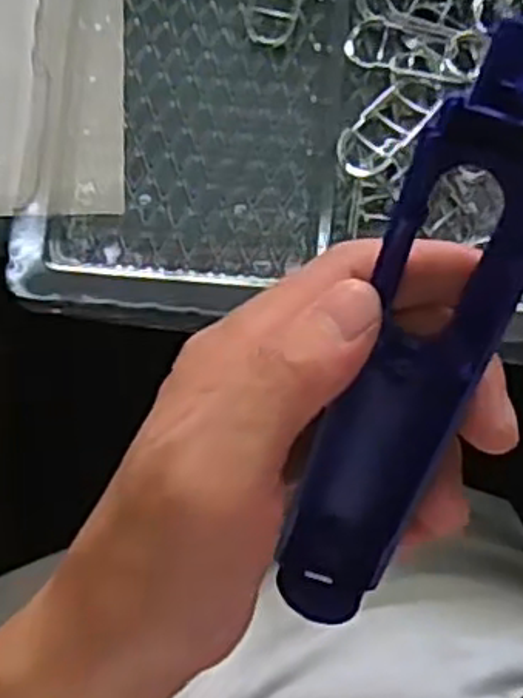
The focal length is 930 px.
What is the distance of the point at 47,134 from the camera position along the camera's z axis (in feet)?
1.144

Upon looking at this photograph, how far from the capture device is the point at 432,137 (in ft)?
0.723

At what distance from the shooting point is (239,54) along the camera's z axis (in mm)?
374

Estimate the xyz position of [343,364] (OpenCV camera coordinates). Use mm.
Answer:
(20, 3, 232)

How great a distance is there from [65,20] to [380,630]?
0.266 m

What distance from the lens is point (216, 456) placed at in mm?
223

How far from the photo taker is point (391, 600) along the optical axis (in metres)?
0.386

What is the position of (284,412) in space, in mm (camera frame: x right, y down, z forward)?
(6, 15, 227)

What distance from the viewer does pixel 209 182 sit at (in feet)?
1.226

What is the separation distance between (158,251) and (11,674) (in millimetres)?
169

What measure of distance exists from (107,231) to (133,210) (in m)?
0.014

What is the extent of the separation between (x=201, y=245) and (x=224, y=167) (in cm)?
3.4

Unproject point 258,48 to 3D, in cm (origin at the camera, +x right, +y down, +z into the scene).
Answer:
(-0.1, -12.4, 37.5)

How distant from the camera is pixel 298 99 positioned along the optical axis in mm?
372

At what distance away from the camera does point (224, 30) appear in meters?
0.374

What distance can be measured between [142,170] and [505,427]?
19.0 cm

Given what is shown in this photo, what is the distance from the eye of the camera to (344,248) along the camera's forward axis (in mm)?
261
